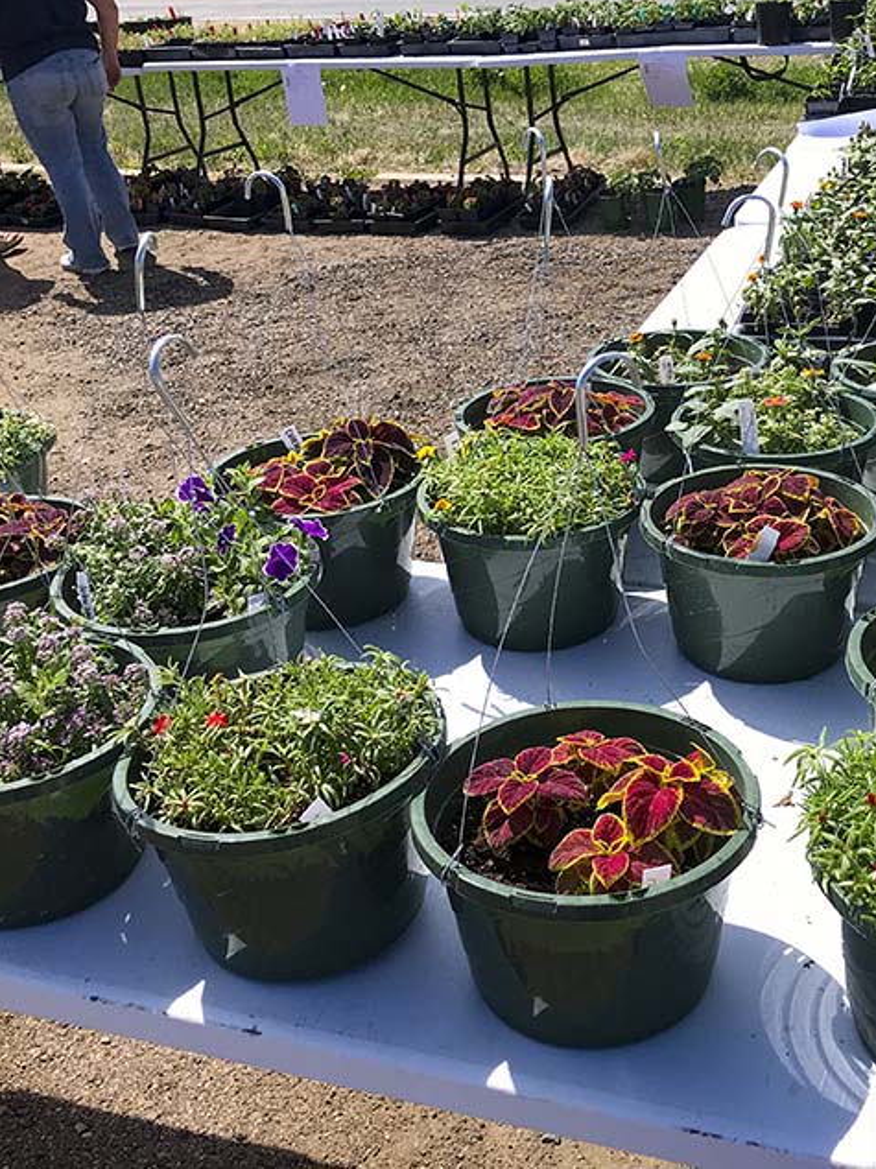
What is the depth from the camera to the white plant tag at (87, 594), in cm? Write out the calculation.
Edges: (79, 569), (90, 619)
Real size across the view ≈ 7.6 cm
Size in the image = √((90 - 79)² + (619 - 569)²) = 51 px
Focal length ≈ 1270 px
Depth = focal length · real size / size in the image = 1270 · 7.6 / 51 = 189.3 cm
